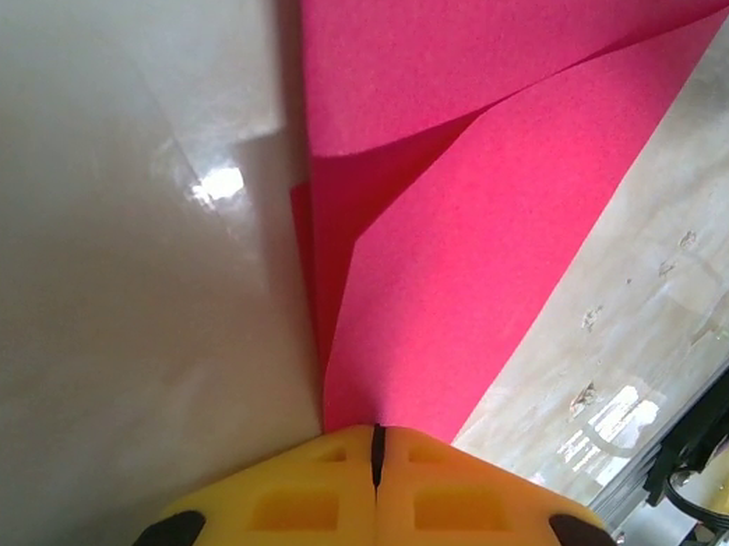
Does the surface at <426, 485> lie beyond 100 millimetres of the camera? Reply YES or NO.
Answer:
NO.
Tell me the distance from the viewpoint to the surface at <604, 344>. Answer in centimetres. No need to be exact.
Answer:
Maybe 15 centimetres.
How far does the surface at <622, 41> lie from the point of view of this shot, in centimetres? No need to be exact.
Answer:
Its depth is about 8 centimetres.
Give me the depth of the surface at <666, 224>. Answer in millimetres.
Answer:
The camera is 139 millimetres from the surface at <666, 224>.
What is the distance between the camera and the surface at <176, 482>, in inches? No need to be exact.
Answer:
That's 3 inches.
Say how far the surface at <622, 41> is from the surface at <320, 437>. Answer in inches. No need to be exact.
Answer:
My estimate is 3 inches.
